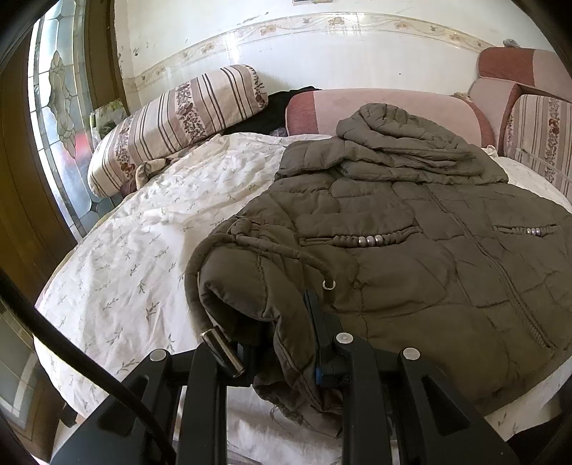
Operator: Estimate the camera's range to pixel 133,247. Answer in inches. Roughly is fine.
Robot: 12 inches
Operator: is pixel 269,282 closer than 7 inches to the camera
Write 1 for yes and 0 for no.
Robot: 1
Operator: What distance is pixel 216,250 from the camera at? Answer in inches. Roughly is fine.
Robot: 4 inches
